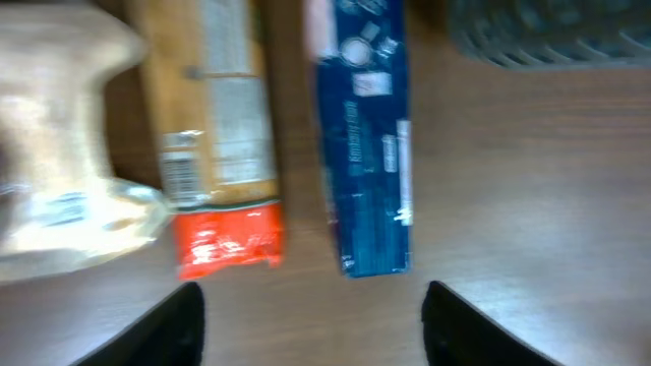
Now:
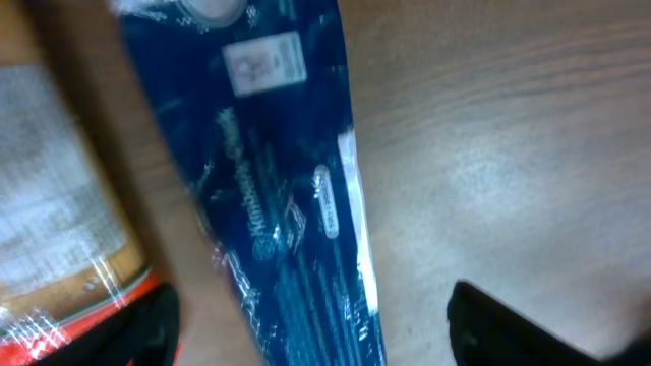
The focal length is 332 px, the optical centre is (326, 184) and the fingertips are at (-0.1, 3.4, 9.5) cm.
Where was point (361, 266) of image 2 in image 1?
[402, 194]
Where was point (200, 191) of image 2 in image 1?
[328, 135]
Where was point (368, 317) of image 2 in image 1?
[401, 226]
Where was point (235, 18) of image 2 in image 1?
[362, 64]
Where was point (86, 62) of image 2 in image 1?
[280, 82]
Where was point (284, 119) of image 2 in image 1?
[375, 108]
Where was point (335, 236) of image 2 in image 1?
[389, 171]
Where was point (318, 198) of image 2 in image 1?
[386, 150]
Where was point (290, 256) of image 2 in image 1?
[366, 177]
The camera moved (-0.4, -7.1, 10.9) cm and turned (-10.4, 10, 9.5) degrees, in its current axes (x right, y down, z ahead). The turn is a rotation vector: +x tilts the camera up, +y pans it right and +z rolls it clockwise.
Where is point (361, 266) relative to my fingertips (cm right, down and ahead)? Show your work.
Same point in image 1: (402, 194)
Lens distortion: small
With the camera's turn undone = (402, 194) rotated by (10.4, -10, -9.5) degrees = (339, 126)
Parallax in y = 126 - 266 = -140 px
Pixels from centre = 126 - 184 = -58 px
Depth = (focal length × move down - pixels from centre × move ahead) / parallax = (332 × (-7.1) - (-58) × 10.9) / (-140) = (-2357.2 - (-632.2)) / (-140) = -1725 / (-140) = 12.3 cm
Right of the camera = (x - centre x) × depth / focal length = (361 - 326) × 12.3 / 332 = 1.3 cm
Down from the camera = (y - centre y) × depth / focal length = (266 - 184) × 12.3 / 332 = 3.0 cm
From the fingertips = (right, down, depth) - fingertips = (1.3, 3.0, 12.3) - (-0.1, 3.4, 9.5) = (1.4, -0.4, 2.8) cm
Between the fingers? no
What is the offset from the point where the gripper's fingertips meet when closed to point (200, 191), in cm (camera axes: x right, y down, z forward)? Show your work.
Same point in image 1: (328, 135)
Lens distortion: small
With the camera's turn undone = (328, 135) rotated by (10.4, -10, -9.5) degrees = (254, 75)
Parallax in y = 75 - 191 = -116 px
Pixels from centre = 75 - 184 = -109 px
Depth = (focal length × move down - pixels from centre × move ahead) / parallax = (332 × (-7.1) - (-109) × 10.9) / (-116) = (-2357.2 - (-1188.1)) / (-116) = -1169.1 / (-116) = 10.1 cm
Right of the camera = (x - centre x) × depth / focal length = (200 - 326) × 10.1 / 332 = -3.8 cm
Down from the camera = (y - centre y) × depth / focal length = (191 - 184) × 10.1 / 332 = 0.2 cm
From the fingertips = (right, down, depth) - fingertips = (-3.8, 0.2, 10.1) - (-0.1, 3.4, 9.5) = (-3.7, -3.2, 0.6) cm
Between the fingers? no
